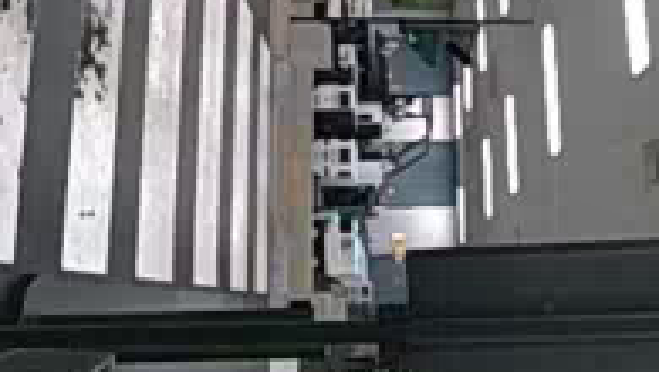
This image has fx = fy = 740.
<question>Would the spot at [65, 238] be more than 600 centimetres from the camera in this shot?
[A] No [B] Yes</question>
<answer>[A]</answer>
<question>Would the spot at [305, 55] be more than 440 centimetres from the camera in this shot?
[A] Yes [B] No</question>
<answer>[A]</answer>
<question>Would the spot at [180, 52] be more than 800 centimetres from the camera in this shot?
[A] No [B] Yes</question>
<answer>[A]</answer>
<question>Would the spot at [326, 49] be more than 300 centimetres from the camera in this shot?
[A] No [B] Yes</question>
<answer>[B]</answer>
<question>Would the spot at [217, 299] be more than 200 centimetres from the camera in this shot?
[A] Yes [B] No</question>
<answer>[A]</answer>
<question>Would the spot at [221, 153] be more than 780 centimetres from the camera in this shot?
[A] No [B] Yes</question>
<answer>[A]</answer>
